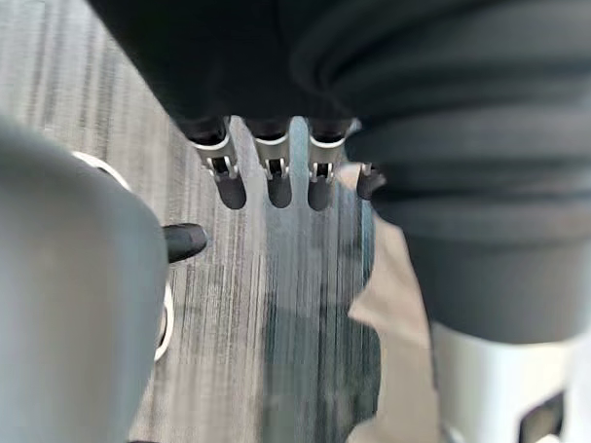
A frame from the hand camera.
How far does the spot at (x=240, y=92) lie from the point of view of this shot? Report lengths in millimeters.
About 80 millimeters.
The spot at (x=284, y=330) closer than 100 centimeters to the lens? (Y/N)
Y.
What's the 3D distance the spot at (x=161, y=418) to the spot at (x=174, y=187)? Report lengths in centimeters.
About 41.3 centimeters.
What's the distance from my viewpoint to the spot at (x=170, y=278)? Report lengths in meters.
About 0.546 meters.
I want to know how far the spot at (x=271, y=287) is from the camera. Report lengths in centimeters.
About 59.6 centimeters.
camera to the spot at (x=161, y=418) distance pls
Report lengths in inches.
About 20.2 inches.
